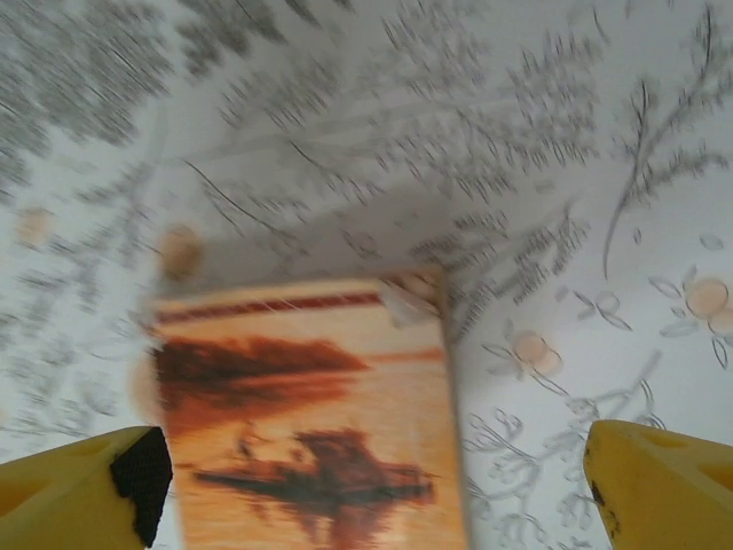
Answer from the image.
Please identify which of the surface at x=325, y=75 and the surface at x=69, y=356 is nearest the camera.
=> the surface at x=325, y=75
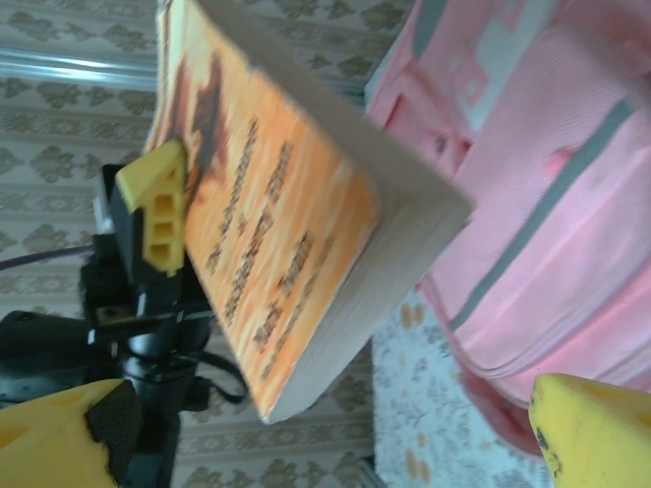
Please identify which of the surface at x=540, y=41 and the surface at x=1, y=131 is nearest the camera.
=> the surface at x=540, y=41
